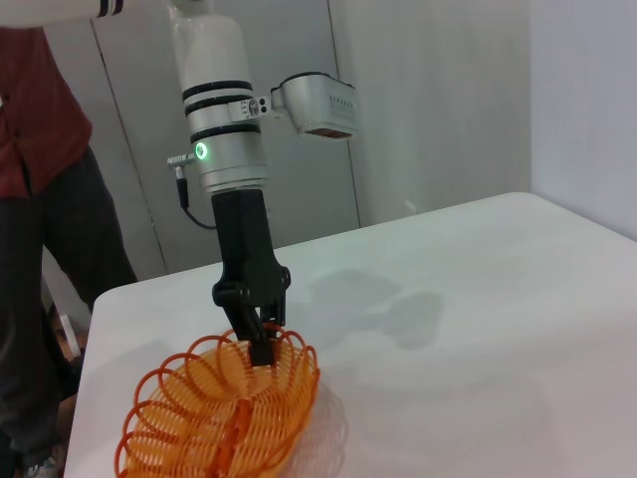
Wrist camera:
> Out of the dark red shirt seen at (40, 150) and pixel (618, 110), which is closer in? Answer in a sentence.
Of the dark red shirt seen at (40, 150) and pixel (618, 110), the one in front from the camera's view is pixel (618, 110).
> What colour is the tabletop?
The tabletop is white.
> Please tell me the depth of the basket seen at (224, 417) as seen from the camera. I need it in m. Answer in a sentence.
The basket seen at (224, 417) lies at roughly 0.45 m from the camera.
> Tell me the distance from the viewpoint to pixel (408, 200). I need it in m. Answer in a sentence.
Pixel (408, 200) has a depth from the camera of 1.59 m.
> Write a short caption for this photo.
Robot arm reaching into a woven basket
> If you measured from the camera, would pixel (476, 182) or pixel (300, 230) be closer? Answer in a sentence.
When pixel (476, 182) and pixel (300, 230) are compared by distance to the camera, the closer is pixel (476, 182).
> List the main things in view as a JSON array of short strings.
["robot arm", "gripper", "basket", "table", "person", "cable"]
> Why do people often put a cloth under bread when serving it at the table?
To keep it warm and catch crumbs
